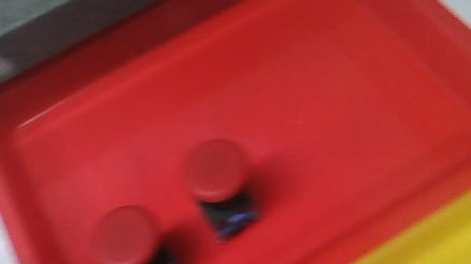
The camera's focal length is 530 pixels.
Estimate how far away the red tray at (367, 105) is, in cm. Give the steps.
Physical size ≈ 33.3 cm
Opposite edges: (20, 259), (461, 24)
Size in the image = √((461 − 20)² + (259 − 24)²) = 500 px
Distance from the camera = focal length × physical size ÷ size in the image = 530 × 33.3 ÷ 500 = 35.3 cm
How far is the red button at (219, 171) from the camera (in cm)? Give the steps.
Physical size ≈ 3.5 cm
Opposite edges: (184, 171), (247, 171)
Size in the image = 247 − 184 = 63 px
Distance from the camera = focal length × physical size ÷ size in the image = 530 × 3.5 ÷ 63 = 29.4 cm
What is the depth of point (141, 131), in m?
0.41
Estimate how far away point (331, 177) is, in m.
0.36
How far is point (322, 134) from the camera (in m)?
0.38
